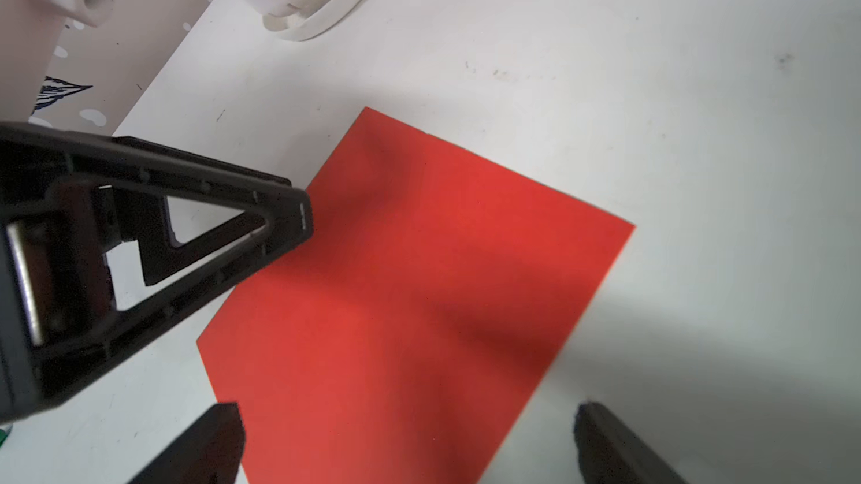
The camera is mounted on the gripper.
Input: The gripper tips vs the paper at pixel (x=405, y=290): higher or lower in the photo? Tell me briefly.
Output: The gripper tips are lower in the photo.
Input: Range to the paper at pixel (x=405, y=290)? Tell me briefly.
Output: Roughly 0.148 m.
